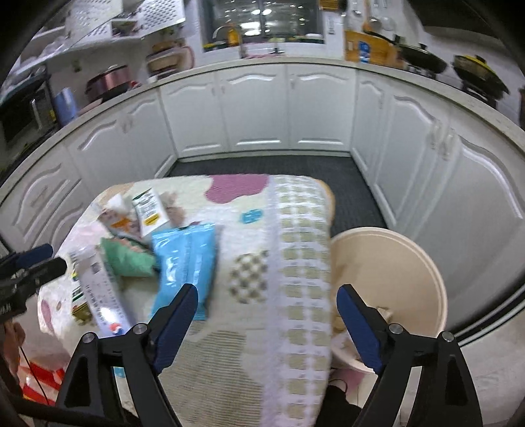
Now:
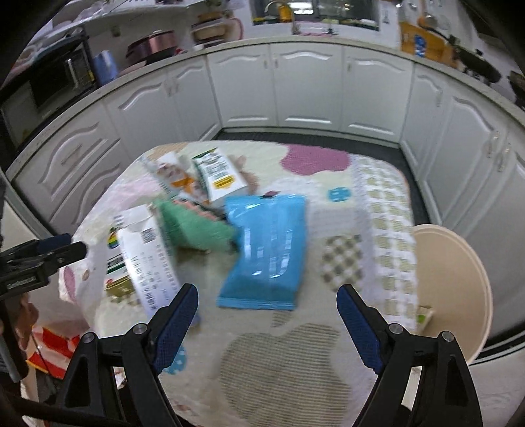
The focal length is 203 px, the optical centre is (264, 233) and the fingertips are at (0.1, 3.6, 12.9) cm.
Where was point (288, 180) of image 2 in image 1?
[209, 210]
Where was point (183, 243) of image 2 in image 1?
[122, 273]
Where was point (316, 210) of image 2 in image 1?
[229, 233]
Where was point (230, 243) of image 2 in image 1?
[154, 270]
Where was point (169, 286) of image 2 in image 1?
[113, 305]
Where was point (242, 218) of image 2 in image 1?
[164, 248]
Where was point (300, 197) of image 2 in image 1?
[210, 225]
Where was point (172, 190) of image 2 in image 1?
[113, 230]
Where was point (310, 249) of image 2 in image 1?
[221, 268]
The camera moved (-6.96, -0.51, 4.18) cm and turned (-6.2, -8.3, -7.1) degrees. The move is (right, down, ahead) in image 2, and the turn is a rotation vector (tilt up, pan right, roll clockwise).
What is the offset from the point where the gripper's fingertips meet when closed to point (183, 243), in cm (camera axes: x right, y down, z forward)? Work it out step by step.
Match in image 1: (122, 273)
Lens distortion: too large to triangulate
Depth ≈ 20.6 cm
Right of the camera ≈ -8.7 cm
Down from the camera ≈ 1.1 cm
Offset = (right, down, depth) - fingertips = (-8.7, 1.1, 20.6) - (0.1, 3.6, 12.9) = (-8.8, -2.5, 7.7) cm
Is that point where the fingertips would close? no
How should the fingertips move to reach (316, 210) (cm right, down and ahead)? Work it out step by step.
Match in image 1: (229, 233)
Lens distortion: small
Without the rotation = (229, 233) rotated by (6.2, 8.3, 7.1) degrees = (260, 209)
Parallax in x = 260 - 316 = -56 px
Pixels from centre = 260 - 264 = -4 px
Depth = (focal length · move right - pixels from centre · move ahead) / parallax = (203 · (-6.96) - (-4) · 4.18) / (-56) = (-1412.88 - (-16.72)) / (-56) = -1396.16 / (-56) = 24.9 cm
Right of the camera ≈ 6.6 cm
Down from the camera ≈ -2.9 cm
Offset = (right, down, depth) - fingertips = (6.6, -2.9, 24.9) - (0.1, 3.6, 12.9) = (6.5, -6.5, 12.0) cm
Is that point where the fingertips would close? no
